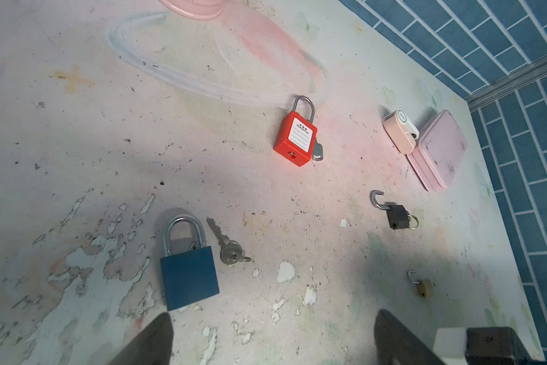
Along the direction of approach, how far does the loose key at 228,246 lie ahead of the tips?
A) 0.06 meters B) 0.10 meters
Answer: B
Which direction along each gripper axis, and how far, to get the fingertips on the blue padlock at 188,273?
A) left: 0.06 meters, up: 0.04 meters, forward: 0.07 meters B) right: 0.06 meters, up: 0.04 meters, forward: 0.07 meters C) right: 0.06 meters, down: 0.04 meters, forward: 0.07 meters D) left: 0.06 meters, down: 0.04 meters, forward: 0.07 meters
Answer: D
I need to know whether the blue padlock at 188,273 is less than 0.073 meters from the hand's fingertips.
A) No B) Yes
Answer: A
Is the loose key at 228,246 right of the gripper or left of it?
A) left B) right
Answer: A
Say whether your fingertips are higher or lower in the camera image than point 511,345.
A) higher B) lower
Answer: A
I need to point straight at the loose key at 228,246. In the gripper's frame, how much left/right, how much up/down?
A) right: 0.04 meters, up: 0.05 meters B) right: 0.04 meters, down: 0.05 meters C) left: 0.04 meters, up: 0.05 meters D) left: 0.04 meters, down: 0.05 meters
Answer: D
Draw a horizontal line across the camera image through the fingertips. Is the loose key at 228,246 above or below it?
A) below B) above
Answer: B
